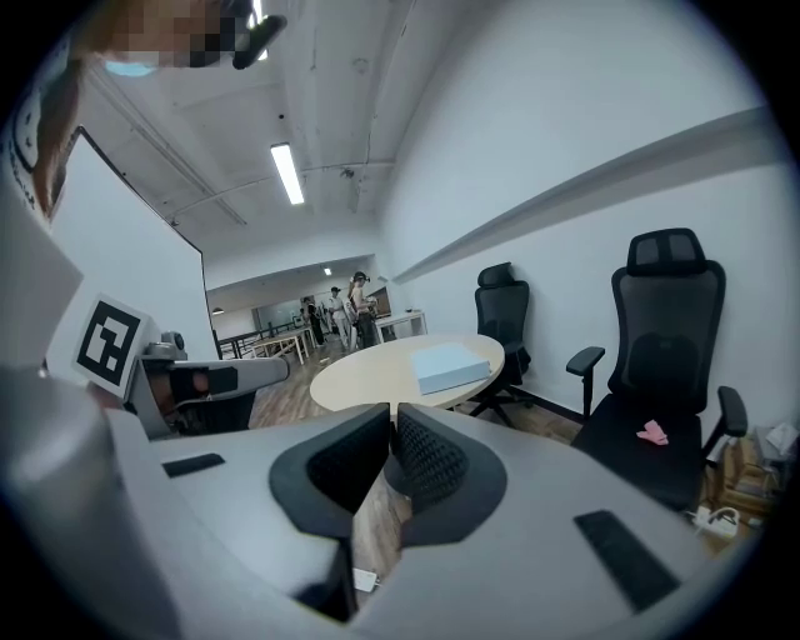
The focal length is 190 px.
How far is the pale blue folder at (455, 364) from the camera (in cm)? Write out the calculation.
True span ≈ 23.4 cm
Opposite edges: (416, 374), (482, 358)
Span in pixels = sqrt((482 - 416)^2 + (374 - 358)^2) = 68 px
Depth = focal length * true span / span in pixels = 190 * 23.4 / 68 = 65.4 cm
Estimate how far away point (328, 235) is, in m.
3.81
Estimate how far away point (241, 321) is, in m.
4.22
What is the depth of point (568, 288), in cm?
87.0
